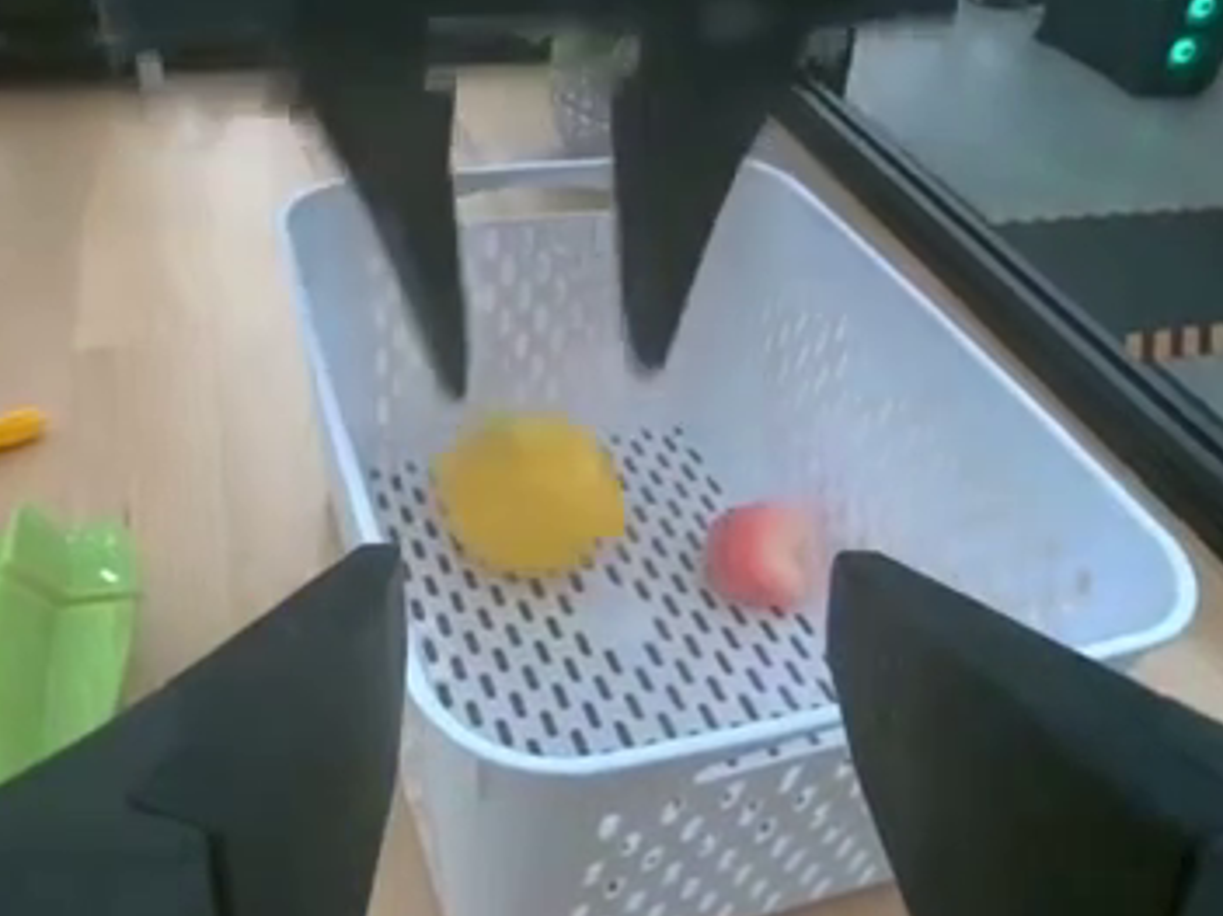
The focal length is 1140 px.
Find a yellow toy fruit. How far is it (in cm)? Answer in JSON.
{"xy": [527, 492], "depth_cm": 29.7}
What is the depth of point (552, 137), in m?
0.547
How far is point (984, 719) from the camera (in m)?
0.081
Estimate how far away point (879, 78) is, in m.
3.065
